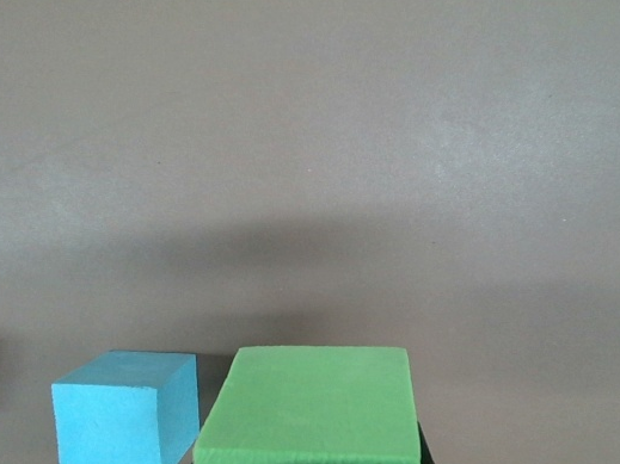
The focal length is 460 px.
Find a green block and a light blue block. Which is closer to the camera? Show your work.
Green block: pixel (306, 449), depth ≈ 11.4 cm
Light blue block: pixel (126, 409), depth ≈ 25.7 cm
Comparison: 11.4 < 25.7
Closer to the camera: green block
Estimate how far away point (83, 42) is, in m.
0.28
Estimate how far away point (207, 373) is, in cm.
31.2
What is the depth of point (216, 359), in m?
0.31
